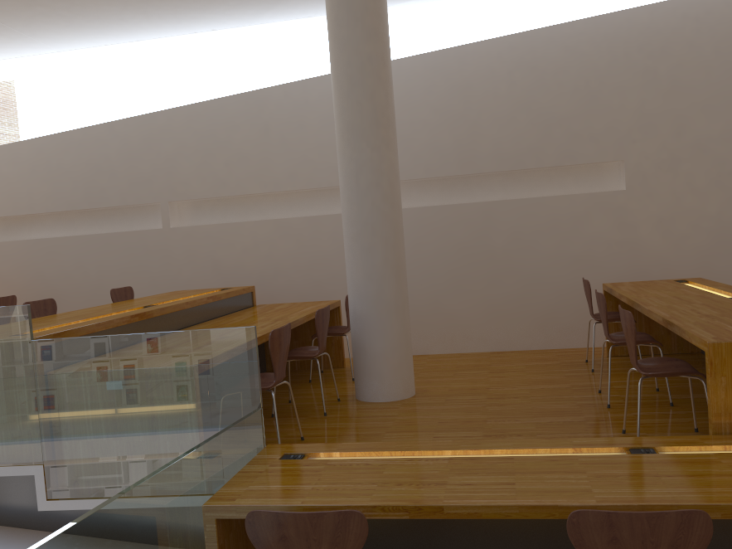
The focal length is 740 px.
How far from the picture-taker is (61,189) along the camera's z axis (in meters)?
7.48

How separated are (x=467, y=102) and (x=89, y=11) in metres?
3.45

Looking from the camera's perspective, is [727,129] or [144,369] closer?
[144,369]

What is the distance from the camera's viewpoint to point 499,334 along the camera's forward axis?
677 cm

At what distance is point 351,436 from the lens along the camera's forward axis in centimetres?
424

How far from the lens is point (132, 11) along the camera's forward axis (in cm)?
649

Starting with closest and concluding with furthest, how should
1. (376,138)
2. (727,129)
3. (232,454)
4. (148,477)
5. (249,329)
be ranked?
(148,477) < (232,454) < (249,329) < (376,138) < (727,129)

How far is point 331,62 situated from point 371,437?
8.45 feet

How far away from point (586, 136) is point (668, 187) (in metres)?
0.83

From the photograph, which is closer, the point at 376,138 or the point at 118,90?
the point at 376,138

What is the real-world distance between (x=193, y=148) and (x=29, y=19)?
1796 mm

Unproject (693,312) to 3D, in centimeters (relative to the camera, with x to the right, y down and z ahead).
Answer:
(174, 20, 393)

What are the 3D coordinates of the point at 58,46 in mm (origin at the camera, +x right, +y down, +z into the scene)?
(-3041, -2250, 7244)

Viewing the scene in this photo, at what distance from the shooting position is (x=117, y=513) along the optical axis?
2244 mm

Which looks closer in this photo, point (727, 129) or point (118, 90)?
point (727, 129)

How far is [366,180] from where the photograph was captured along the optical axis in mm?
4986

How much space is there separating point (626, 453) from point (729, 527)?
545mm

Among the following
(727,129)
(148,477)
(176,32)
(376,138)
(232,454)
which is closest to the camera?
(148,477)

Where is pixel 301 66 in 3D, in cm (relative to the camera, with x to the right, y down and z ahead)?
(-62, -200, 707)

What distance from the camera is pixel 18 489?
3.76 meters

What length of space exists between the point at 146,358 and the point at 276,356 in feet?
2.44

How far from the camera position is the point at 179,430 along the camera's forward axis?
11.2ft

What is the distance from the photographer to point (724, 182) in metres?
6.35
